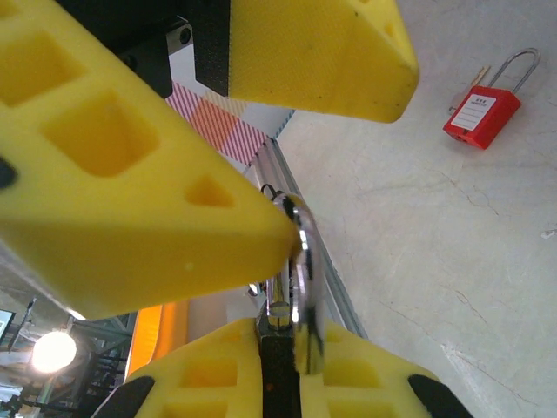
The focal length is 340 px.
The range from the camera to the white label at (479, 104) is 11 inches.
